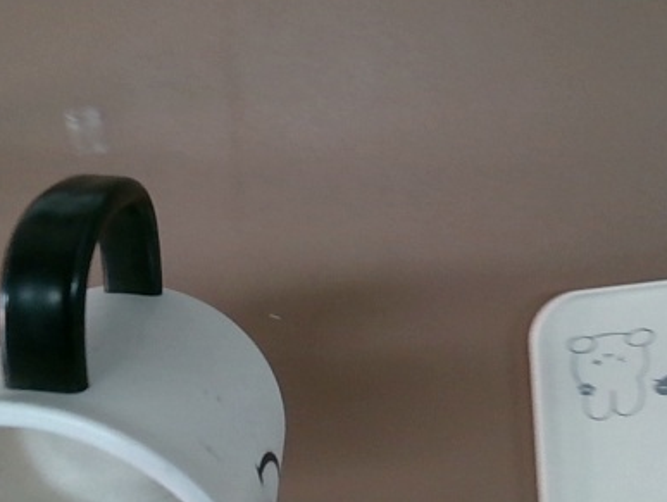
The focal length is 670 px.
viewer distance to the surface at (523, 395) (millimetres) = 468
depth to the surface at (571, 313) (millimetres) = 462
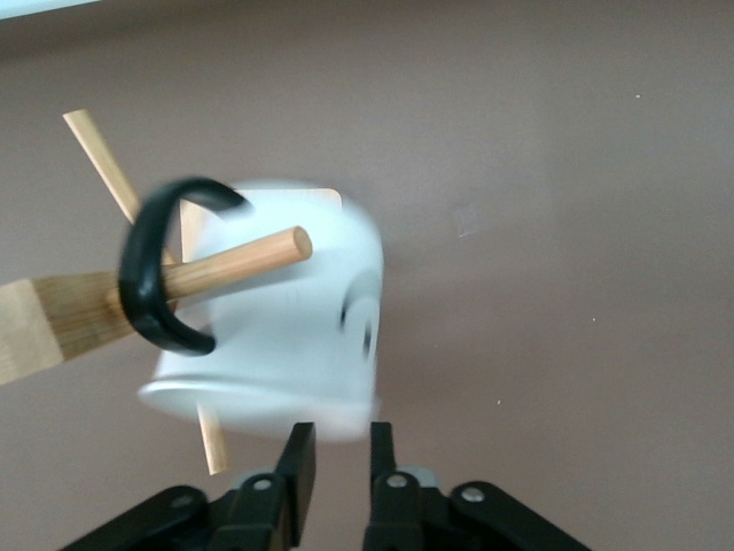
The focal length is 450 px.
viewer distance to the surface at (477, 401) (millimetres) = 467
depth to the surface at (259, 277) (millimetres) = 174
